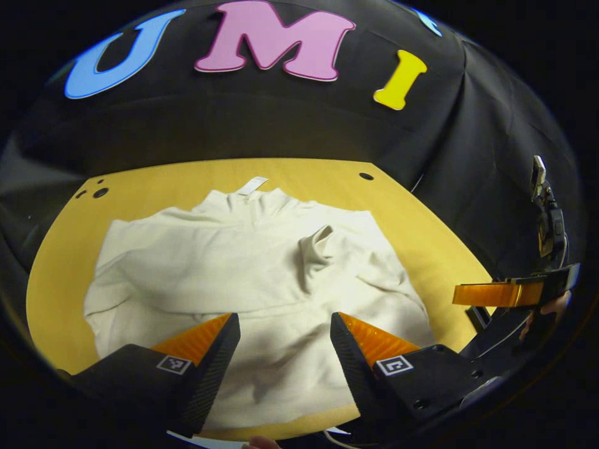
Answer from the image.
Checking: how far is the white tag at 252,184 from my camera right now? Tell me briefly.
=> Close to 46.3 centimeters.
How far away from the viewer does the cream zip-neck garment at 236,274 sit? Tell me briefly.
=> It's roughly 24.0 centimeters from the lens.
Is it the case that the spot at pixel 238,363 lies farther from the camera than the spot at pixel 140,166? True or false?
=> false
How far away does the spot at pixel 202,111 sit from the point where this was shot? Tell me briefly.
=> It's 39.3 centimeters away.
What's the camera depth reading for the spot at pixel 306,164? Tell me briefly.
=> Looks like 60.6 centimeters.
